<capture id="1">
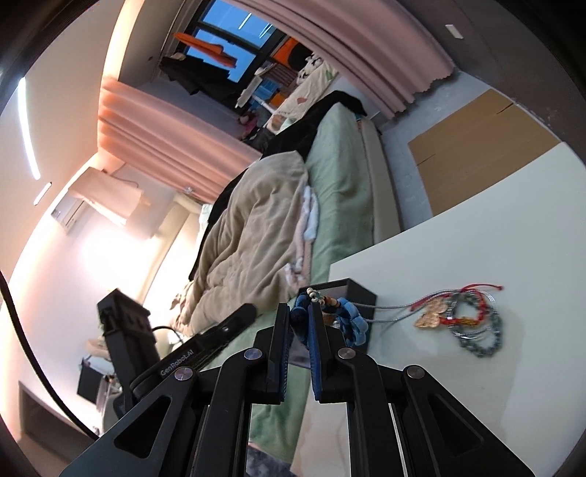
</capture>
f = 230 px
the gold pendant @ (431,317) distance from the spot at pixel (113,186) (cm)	275.9
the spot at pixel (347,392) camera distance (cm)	6.3
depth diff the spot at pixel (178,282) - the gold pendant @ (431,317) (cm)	178.5
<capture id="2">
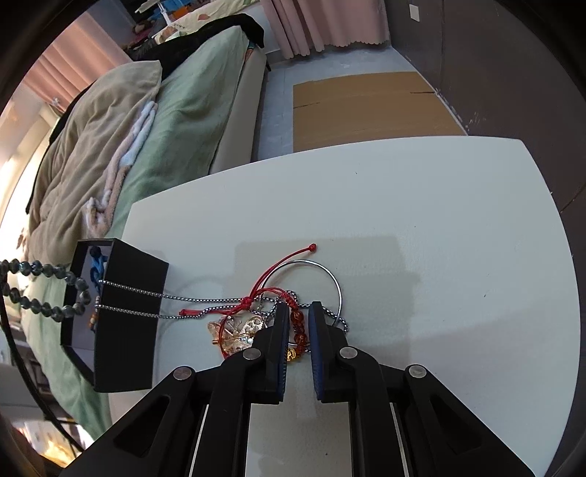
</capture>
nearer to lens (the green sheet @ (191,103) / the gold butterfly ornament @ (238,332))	gold butterfly ornament
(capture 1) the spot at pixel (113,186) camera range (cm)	177.3
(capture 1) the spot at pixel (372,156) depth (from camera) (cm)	88.9
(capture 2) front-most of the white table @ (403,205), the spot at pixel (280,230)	white table @ (403,205)
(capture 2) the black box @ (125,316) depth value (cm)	12.6
